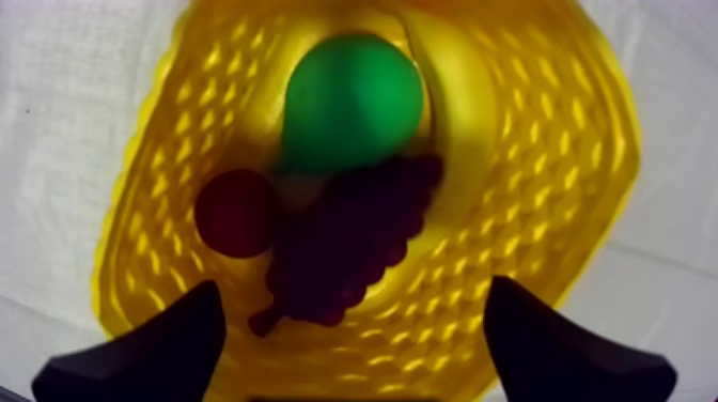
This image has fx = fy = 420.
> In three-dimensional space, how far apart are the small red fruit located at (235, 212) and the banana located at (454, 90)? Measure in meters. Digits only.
0.129
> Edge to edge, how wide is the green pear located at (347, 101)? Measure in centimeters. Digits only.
6.5
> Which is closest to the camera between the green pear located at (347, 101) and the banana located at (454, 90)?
green pear
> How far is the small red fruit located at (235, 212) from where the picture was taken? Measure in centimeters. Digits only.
19.7
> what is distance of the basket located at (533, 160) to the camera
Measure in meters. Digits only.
0.205
